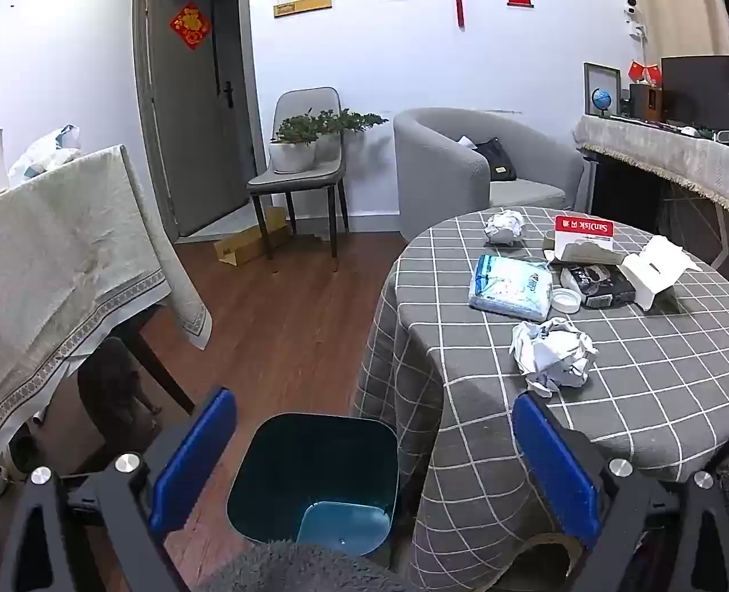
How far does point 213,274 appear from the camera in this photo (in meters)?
1.68

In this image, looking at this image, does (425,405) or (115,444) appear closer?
(425,405)

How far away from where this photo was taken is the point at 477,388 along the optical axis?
22.8 centimetres

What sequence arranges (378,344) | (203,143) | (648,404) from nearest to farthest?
(648,404), (378,344), (203,143)

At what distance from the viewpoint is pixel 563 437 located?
0.259ft

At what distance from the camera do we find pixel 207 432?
88 millimetres

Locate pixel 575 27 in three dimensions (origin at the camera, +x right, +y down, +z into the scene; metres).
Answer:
(1.098, -1.411, 1.161)

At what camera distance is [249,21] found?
54.70 inches

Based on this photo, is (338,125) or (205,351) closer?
(205,351)

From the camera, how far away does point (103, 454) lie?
72.0cm

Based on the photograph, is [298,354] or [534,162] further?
[534,162]

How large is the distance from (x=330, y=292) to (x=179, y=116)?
183.4 cm

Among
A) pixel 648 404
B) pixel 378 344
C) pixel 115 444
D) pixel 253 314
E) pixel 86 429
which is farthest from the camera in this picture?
pixel 253 314

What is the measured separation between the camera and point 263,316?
1.30m

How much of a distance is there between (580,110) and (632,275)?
1722 millimetres

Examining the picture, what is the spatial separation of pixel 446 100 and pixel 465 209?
0.85 m

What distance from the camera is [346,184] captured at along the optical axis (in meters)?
1.84

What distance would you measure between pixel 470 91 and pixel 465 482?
176.8cm

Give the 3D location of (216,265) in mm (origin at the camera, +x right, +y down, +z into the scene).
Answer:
(-810, -167, 1782)

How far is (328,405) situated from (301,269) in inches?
33.52

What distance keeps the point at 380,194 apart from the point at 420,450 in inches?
64.54

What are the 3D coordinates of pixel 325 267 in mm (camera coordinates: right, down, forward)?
(-182, -133, 1612)

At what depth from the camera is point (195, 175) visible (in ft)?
7.50
